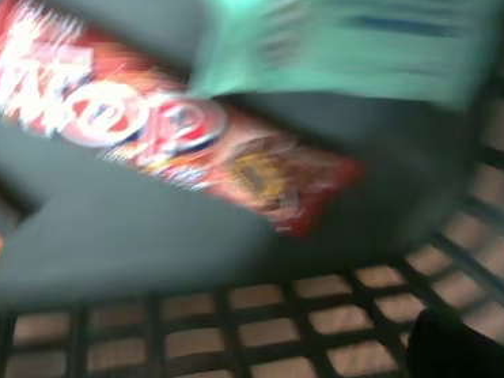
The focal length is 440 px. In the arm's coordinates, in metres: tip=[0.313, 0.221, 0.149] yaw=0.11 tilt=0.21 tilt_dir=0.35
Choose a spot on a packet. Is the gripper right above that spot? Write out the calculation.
Packet: at (53, 76)
Where the gripper would land: (141, 155)
Gap right in the picture ≈ -0.033 m
Gap up in the picture ≈ 0.035 m
Picture right, in the arm's axes = (cos(yaw), sin(yaw)) = (cos(0.11), sin(0.11)) = (0.994, 0.110)
Picture up, in the arm's axes = (-sin(yaw), cos(yaw)) = (-0.110, 0.994)
Move = gap right · picture right + gap up · picture up = -0.033 · (0.994, 0.110) + 0.035 · (-0.110, 0.994) = (-0.037, 0.031) m
New position = tip + move = (0.313, 0.221) + (-0.037, 0.031) = (0.276, 0.252) m
Distance to move = √((-0.037)² + 0.031²) = 0.048 m
Lined up (within 0.02 m)? 0.048 ≥ 0.02, so no
